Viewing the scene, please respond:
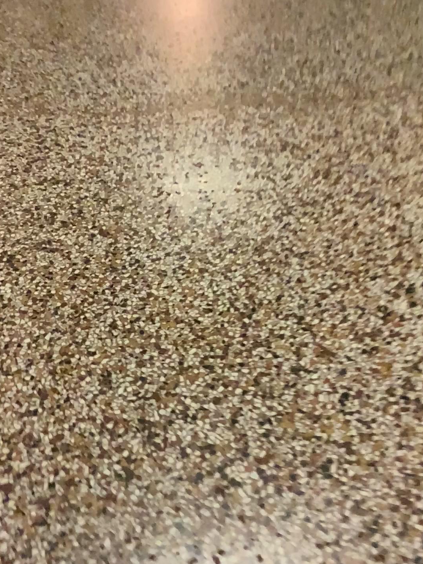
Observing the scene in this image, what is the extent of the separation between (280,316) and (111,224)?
2.01ft

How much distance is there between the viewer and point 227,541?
117 cm

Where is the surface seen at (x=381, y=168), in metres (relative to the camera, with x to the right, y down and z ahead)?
(0.55, -0.37, 2.06)

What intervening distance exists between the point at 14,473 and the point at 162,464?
305 millimetres

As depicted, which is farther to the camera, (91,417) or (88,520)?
(91,417)

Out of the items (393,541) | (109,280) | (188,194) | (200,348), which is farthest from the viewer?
(188,194)

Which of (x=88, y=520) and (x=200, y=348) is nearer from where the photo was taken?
(x=88, y=520)

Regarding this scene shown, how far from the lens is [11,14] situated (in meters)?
3.17

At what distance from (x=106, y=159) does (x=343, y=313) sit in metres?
1.02

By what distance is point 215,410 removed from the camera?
1.39 m

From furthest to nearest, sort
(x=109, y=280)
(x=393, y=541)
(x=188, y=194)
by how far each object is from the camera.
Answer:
(x=188, y=194) → (x=109, y=280) → (x=393, y=541)

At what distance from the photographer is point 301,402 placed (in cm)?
140

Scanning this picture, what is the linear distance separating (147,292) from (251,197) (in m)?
0.51

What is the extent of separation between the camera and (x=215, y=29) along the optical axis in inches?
117

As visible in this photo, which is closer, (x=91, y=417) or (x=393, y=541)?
(x=393, y=541)

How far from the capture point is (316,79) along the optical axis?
2.55m

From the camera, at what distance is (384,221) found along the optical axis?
186 centimetres

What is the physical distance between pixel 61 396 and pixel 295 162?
3.73 ft

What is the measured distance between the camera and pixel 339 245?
1.78m

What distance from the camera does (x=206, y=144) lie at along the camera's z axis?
2203mm

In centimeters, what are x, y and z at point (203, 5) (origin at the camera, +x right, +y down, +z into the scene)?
(-4, -141, 321)

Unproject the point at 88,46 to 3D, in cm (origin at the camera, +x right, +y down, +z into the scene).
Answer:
(-56, -107, 286)

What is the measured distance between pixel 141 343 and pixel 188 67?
61.5 inches
